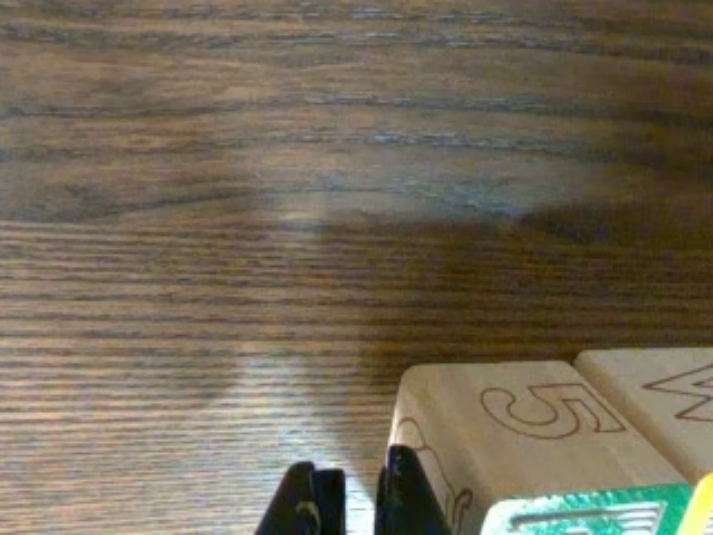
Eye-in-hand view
Query: What's the camera's distance to pixel (x=651, y=386)?
Result: 11.4 cm
Query: does pixel (x=290, y=337) sit further than 15 cm away from the lens
Return a boolean.
Result: false
Query: What's the distance from my viewpoint to pixel (x=286, y=36)?
Result: 8.9 cm
Query: Tell me: pixel (x=669, y=293) or pixel (x=226, y=197), which is nearer the camera?
Result: pixel (x=226, y=197)
Query: Compute the depth of pixel (x=297, y=368) in camera coordinates.
Result: 10.9 cm
